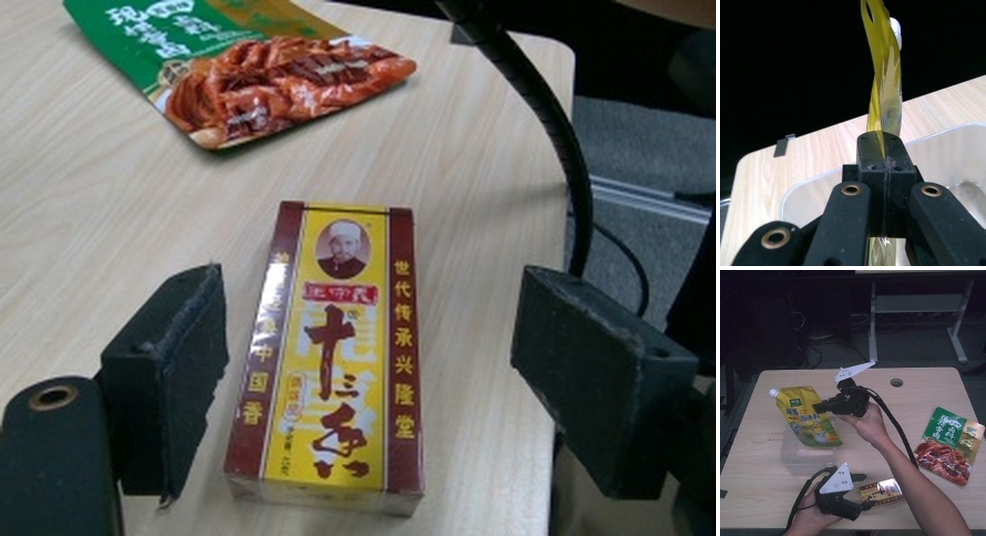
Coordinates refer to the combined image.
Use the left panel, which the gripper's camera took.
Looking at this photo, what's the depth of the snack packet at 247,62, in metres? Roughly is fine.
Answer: Close to 0.32 m.
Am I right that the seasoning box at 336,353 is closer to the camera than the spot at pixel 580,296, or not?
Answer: no
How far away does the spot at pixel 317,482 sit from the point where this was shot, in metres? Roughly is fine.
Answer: That's 0.14 m.
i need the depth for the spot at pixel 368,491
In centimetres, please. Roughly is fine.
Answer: Estimated at 14 cm.
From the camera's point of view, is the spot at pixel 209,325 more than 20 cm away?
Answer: no
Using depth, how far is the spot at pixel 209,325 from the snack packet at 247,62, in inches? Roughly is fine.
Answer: That's roughly 11 in.
